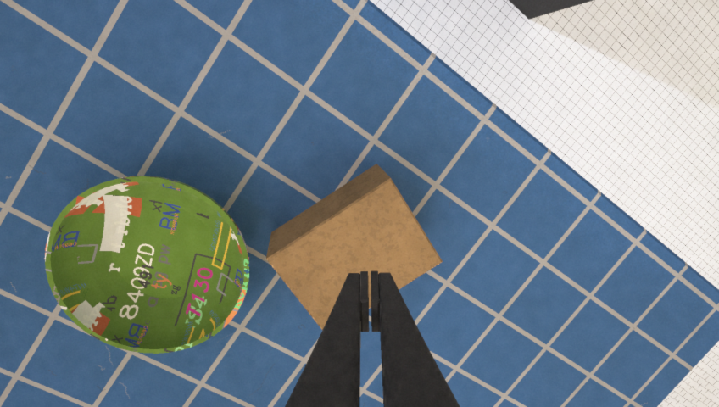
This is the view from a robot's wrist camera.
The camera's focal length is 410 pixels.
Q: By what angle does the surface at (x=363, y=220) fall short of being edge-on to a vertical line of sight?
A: 90 degrees.
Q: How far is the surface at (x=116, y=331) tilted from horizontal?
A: 68 degrees.
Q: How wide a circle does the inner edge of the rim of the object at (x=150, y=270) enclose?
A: 3.2 inches.
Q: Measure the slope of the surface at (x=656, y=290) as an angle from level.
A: 0 degrees.
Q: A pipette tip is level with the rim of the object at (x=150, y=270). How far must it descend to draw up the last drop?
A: 0.8 inches.
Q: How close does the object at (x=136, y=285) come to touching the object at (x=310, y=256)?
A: 0.4 inches.
